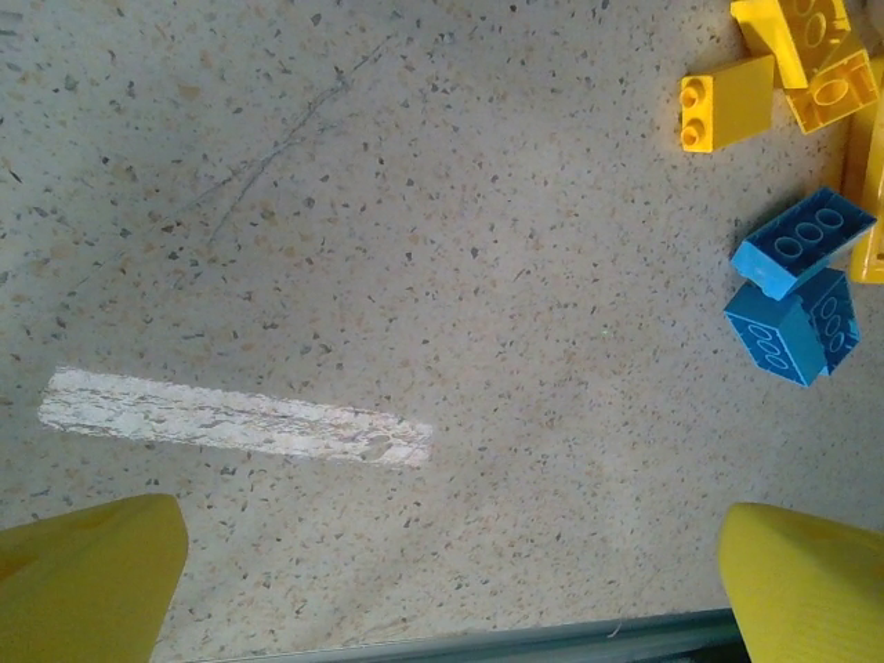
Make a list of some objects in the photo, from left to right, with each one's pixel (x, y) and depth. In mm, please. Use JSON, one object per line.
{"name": "yellow toy brick", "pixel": [721, 107], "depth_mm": 224}
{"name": "blue toy brick", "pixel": [779, 337], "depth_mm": 278}
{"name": "blue toy brick", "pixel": [783, 254], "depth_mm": 262}
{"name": "yellow toy brick", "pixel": [800, 35], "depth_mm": 220}
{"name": "blue toy brick", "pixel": [825, 297], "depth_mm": 297}
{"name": "yellow toy brick", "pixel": [847, 84], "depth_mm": 245}
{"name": "yellow toy brick", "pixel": [863, 165], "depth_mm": 275}

